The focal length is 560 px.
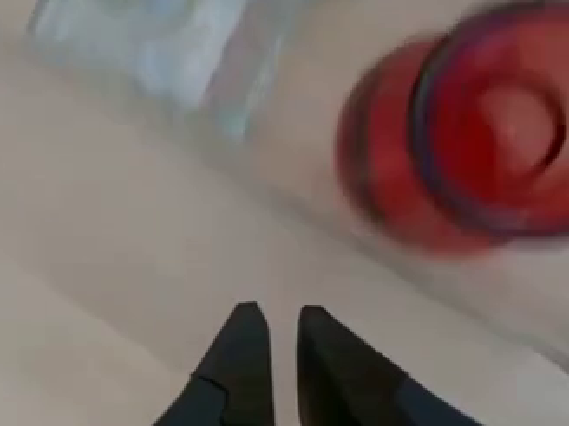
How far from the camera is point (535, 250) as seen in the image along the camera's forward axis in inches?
9.74

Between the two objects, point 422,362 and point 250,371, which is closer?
point 250,371

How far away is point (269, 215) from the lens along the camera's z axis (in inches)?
10.21

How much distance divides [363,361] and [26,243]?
0.773ft

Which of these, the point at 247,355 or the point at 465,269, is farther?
the point at 465,269

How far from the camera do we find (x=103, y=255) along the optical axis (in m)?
0.268

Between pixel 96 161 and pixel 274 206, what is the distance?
89 mm

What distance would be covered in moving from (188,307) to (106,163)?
79 millimetres

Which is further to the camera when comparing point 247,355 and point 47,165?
point 47,165

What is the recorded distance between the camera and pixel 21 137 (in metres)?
0.268

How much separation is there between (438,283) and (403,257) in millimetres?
19

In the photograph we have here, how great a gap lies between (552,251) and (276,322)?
4.86 inches

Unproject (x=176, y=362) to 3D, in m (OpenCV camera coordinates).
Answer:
(-0.053, 0.073, 0.269)

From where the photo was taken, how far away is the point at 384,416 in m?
0.067

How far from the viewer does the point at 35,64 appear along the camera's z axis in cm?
26.5

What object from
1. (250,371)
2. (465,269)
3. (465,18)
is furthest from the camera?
(465,269)

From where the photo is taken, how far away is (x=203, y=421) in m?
0.064

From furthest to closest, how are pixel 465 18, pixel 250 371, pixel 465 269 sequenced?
pixel 465 269 > pixel 465 18 > pixel 250 371

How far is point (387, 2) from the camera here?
0.223 meters

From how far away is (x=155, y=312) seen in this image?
0.268 m

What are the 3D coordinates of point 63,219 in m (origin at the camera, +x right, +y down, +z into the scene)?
(-0.109, 0.003, 0.269)

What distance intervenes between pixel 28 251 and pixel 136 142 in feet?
0.259

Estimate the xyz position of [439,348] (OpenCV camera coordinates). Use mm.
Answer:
(69, 62, 257)
